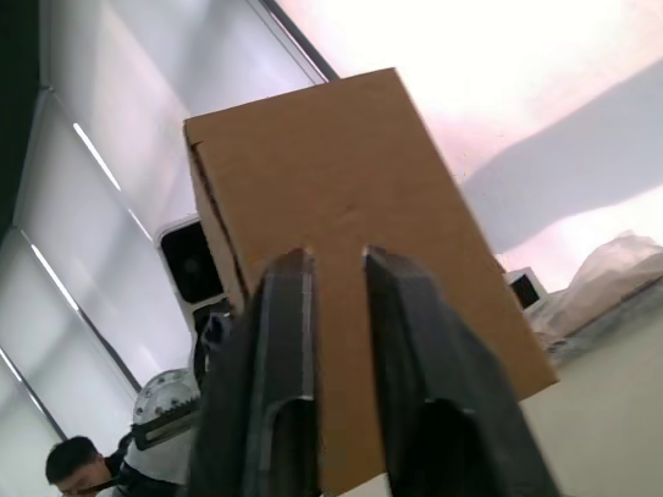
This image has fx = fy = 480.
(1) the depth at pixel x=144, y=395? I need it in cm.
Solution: 30.3 centimetres
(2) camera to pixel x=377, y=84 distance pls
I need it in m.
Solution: 0.133 metres
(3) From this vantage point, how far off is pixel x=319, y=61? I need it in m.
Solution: 1.100 metres
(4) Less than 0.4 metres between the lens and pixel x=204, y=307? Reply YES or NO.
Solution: YES
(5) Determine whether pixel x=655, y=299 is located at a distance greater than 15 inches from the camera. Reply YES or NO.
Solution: YES
